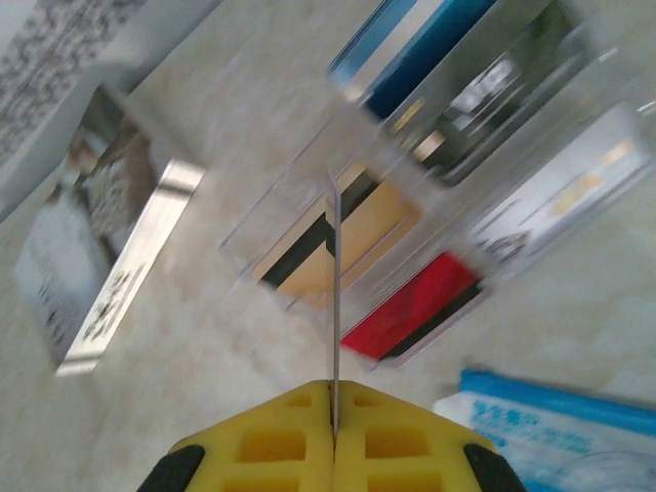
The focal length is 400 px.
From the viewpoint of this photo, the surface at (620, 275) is 21 centimetres away.
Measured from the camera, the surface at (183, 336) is 38 centimetres away.
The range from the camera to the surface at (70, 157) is 45 centimetres.
